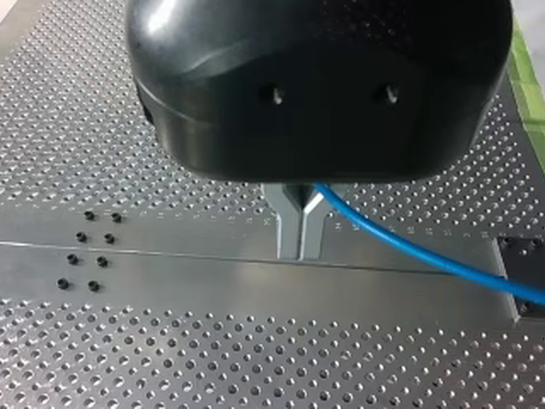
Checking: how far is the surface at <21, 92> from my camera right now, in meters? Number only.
0.716
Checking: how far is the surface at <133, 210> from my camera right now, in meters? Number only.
0.580
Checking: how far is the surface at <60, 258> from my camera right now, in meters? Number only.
0.532
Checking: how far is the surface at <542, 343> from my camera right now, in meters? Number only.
0.488
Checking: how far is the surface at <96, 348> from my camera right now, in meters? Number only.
0.470
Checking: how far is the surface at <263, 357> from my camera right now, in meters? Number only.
0.467
